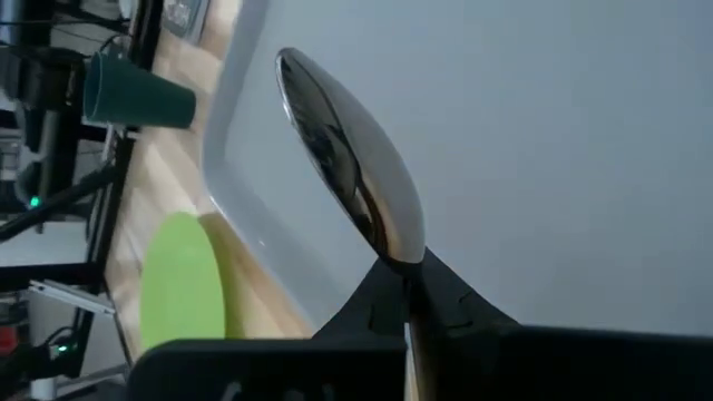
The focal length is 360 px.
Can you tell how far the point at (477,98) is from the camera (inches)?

about 8.4 inches

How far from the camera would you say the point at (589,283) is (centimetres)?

about 16.9 centimetres

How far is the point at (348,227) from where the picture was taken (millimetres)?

about 275 millimetres

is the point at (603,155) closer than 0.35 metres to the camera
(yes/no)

yes

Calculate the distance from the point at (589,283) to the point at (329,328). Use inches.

about 6.2 inches

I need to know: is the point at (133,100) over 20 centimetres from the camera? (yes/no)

yes

